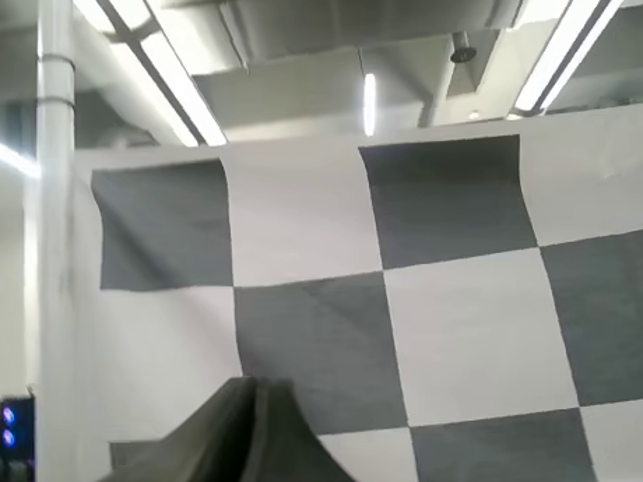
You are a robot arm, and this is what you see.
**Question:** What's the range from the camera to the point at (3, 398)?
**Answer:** It's about 374.2 centimeters away.

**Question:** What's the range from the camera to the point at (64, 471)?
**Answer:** It's about 54.6 centimeters away.

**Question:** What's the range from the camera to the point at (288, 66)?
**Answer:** It's about 423.5 centimeters away.

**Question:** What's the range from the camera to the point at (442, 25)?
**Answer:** It's about 322.5 centimeters away.

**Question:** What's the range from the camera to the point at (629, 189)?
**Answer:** It's about 54.4 centimeters away.

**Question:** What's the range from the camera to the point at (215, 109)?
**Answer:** It's about 430.7 centimeters away.

